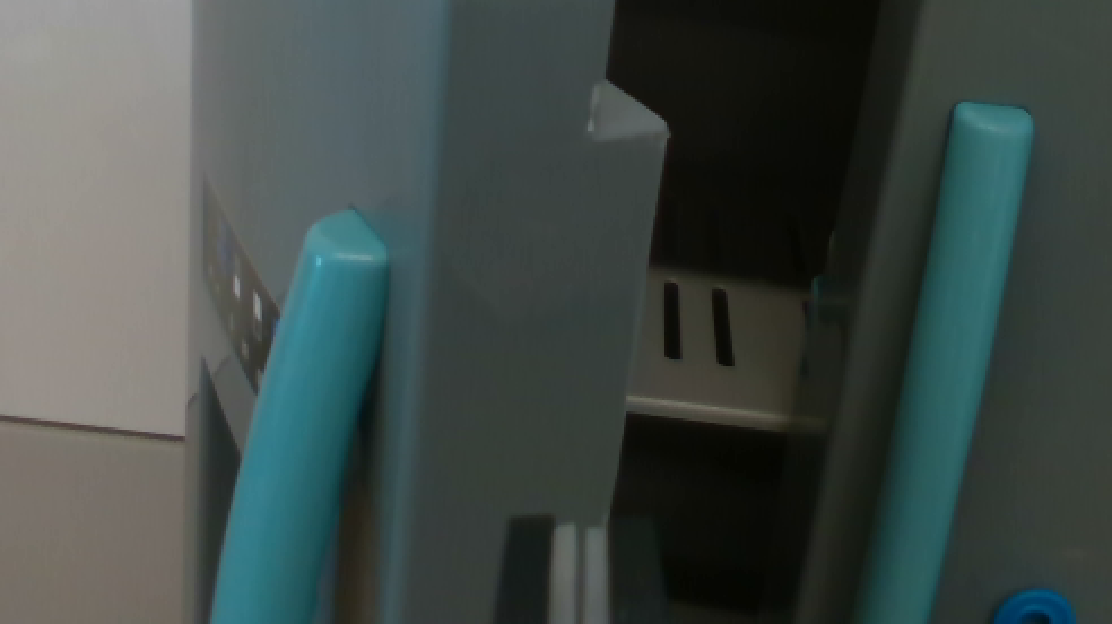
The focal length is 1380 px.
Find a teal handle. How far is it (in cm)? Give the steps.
Pixel: (988, 152)
Edges: (905, 382), (979, 396)
Size in the image = √((979 - 905)² + (396 - 382)²) = 75 px
Physical size ≈ 1.8 cm
Distance from the camera = focal length · physical size / size in the image = 1380 · 1.8 / 75 = 33.1 cm
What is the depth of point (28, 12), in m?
0.55
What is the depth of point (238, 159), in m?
0.33
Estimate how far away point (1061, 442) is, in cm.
36.5
